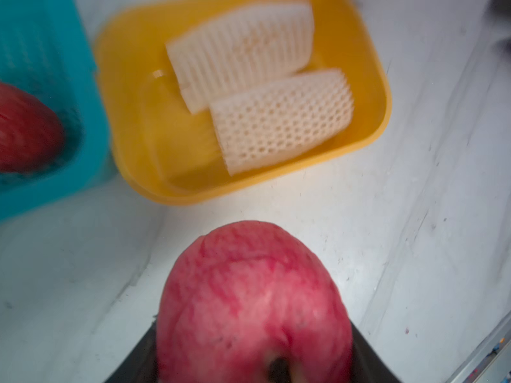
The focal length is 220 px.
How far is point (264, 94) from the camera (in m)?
0.200
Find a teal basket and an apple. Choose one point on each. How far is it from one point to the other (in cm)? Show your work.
Teal basket: at (18, 42), depth: about 22.7 cm
Apple: at (254, 314), depth: about 5.7 cm
Offset across the image: about 30.4 cm
Depth offset = 22.7 - 5.7 = 17.0 cm
Distance = sqrt(offset across the image^2 + depth offset^2) = sqrt(30.4^2 + 17.0^2) = 34.8 cm
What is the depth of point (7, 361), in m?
0.187
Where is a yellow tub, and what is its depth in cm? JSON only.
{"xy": [170, 163], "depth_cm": 22.9}
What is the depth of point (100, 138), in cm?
12.5
